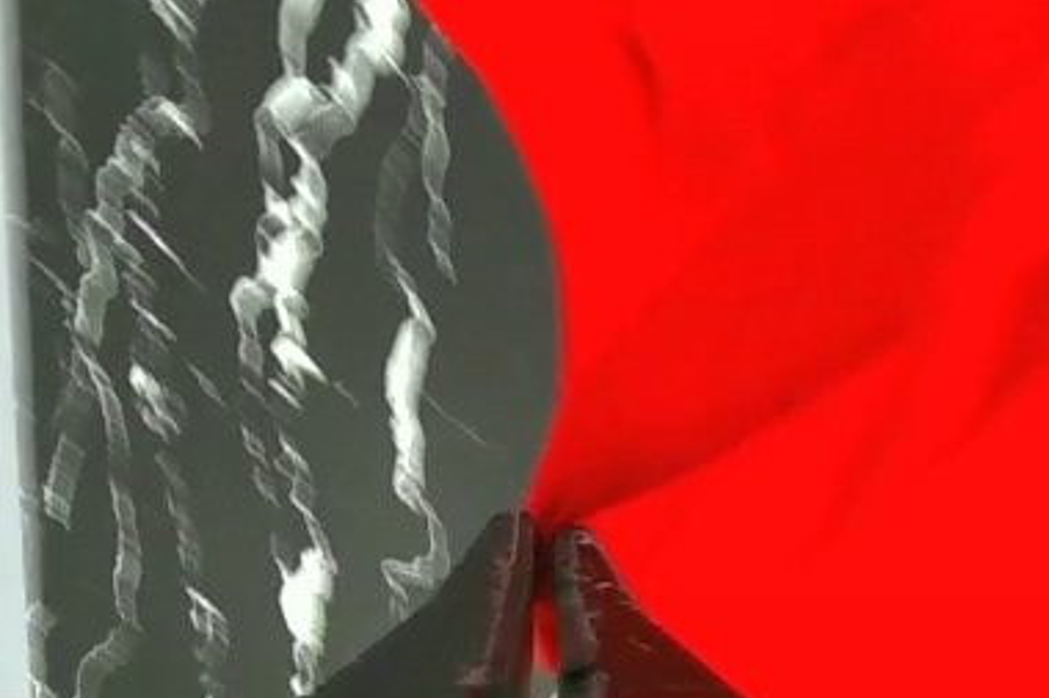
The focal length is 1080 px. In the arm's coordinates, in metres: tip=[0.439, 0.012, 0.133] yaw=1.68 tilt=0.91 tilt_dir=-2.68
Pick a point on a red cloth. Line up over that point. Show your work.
Red cloth: pixel (997, 233)
Where the gripper would land: (738, 478)
Gap right in the image ≈ 0.054 m
Gap up in the image ≈ 0.054 m
Image right, in the arm's axes = (cos(yaw), sin(yaw)) = (cos(1.68), sin(1.68)) = (-0.109, 0.994)
Image up, in the arm's axes = (-sin(yaw), cos(yaw)) = (-0.994, -0.109)
Move = gap right * image right + gap up * image up = 0.054 * (-0.109, 0.994) + 0.054 * (-0.994, -0.109) = (-0.060, 0.048) m
Target = tip + move = (0.439, 0.012) + (-0.060, 0.048) = (0.379, 0.060) m
Length of the move = sqrt((-0.060)^2 + 0.048^2) = 0.077 m
Already lined up (within 0.02 m)? 0.077 >= 0.02, so no
